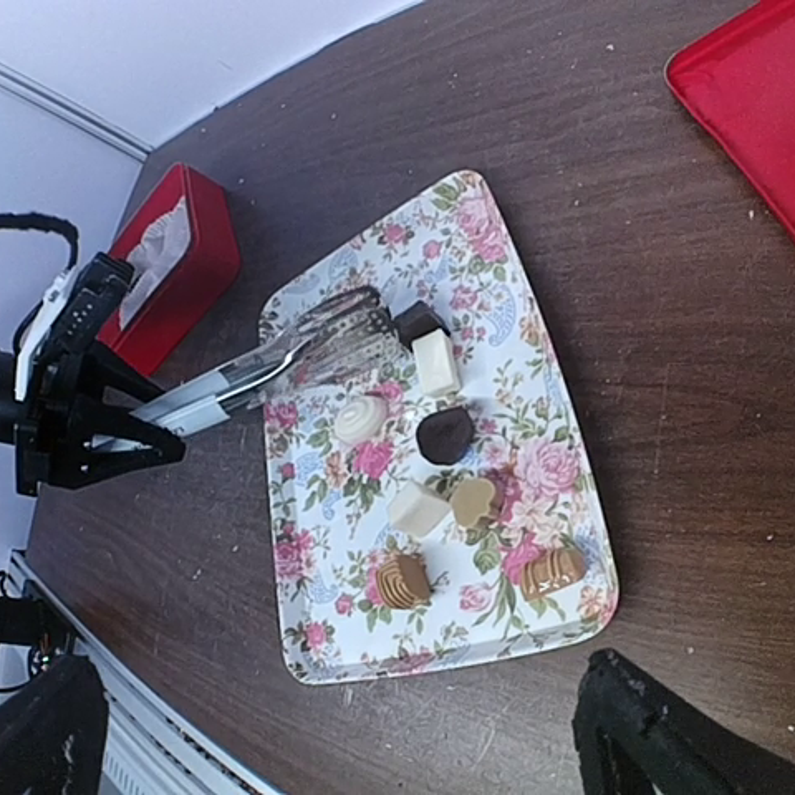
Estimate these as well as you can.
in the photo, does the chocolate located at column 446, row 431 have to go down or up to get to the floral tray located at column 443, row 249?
up
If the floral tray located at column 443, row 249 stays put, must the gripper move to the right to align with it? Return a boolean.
true
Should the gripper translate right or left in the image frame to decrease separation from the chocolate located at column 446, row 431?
right
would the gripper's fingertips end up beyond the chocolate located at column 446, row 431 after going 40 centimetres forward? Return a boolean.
true
